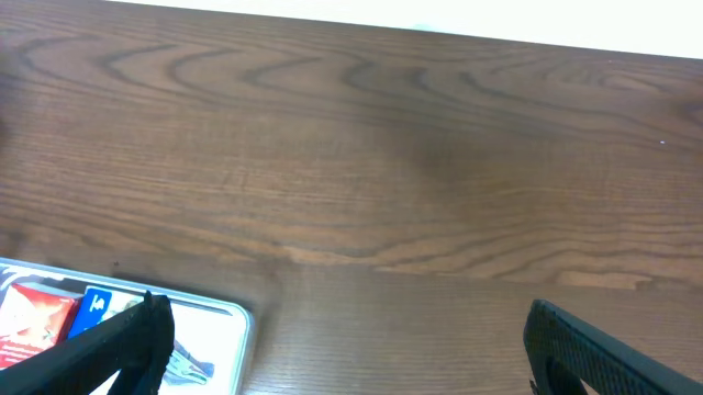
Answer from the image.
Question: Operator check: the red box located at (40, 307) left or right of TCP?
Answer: Left

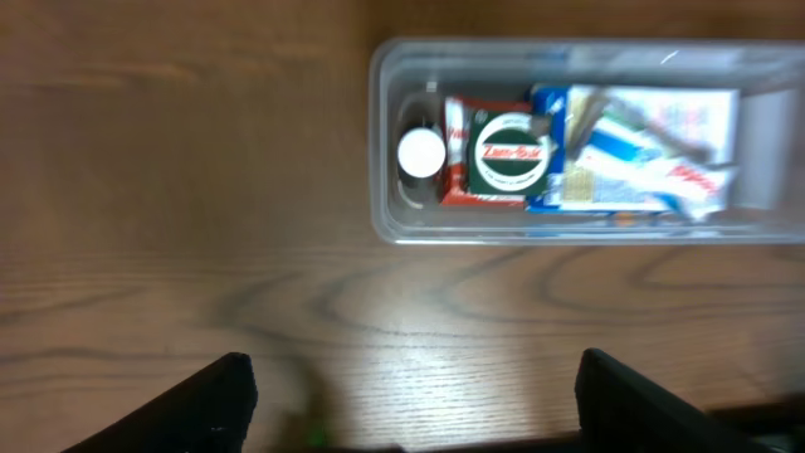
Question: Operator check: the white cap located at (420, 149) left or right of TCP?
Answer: Right

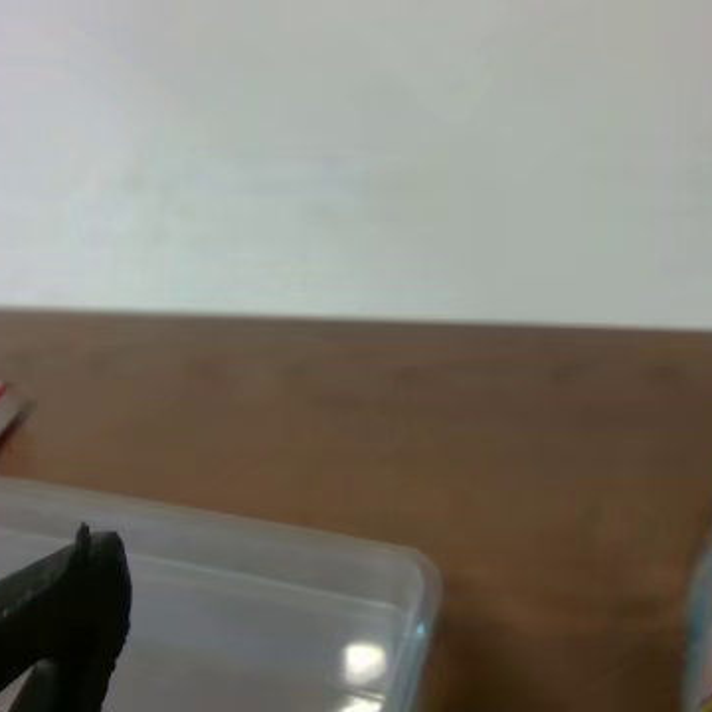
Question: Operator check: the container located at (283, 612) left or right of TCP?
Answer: Left

